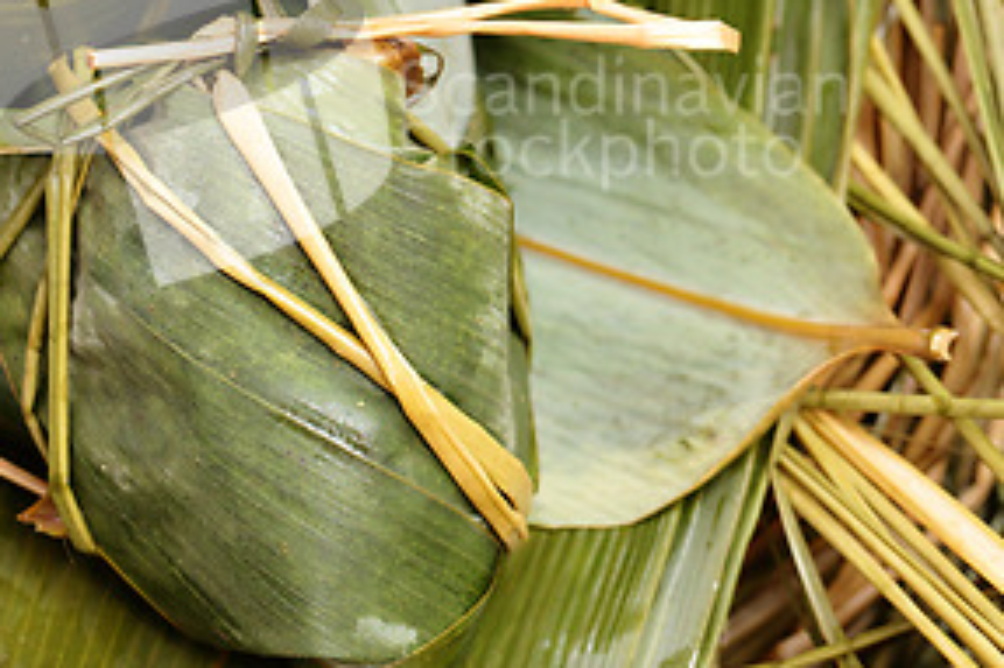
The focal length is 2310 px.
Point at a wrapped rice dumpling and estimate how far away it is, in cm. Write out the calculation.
Pixel: (257, 361)
Edge pixels: (54, 110), (467, 641)
Size in the image = sqrt((467 - 54)^2 + (641 - 110)^2) = 673 px
True size: about 8.5 cm
Distance from the camera = focal length * true size / size in the image = 2310 * 8.5 / 673 = 29.2 cm
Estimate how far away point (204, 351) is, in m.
0.288
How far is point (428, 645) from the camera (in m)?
0.294
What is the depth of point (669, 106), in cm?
34.4
